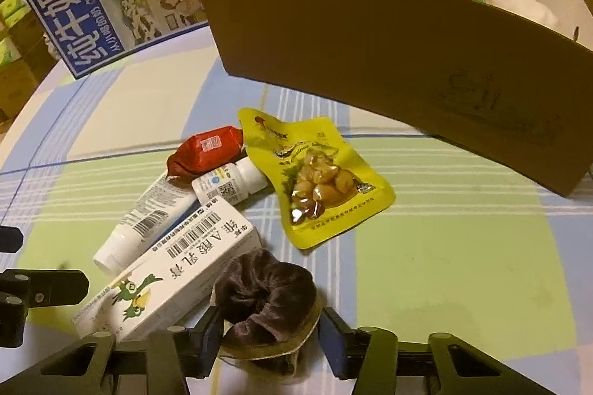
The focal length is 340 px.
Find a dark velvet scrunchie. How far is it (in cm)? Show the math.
Pixel: (266, 297)
Edge pixels: (216, 305), (315, 287)
Apparent size = √((315 − 216)² + (305 − 287)²) = 101 px
Real size ≈ 4.5 cm
Distance from the camera = focal length × real size / apparent size = 340 × 4.5 / 101 = 15.1 cm
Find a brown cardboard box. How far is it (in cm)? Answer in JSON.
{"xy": [354, 15], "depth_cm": 18.6}
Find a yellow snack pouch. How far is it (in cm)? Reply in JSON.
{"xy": [329, 189], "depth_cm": 20.9}
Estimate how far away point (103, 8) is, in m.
0.331
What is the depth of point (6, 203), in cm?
30.7
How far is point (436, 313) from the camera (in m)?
0.171
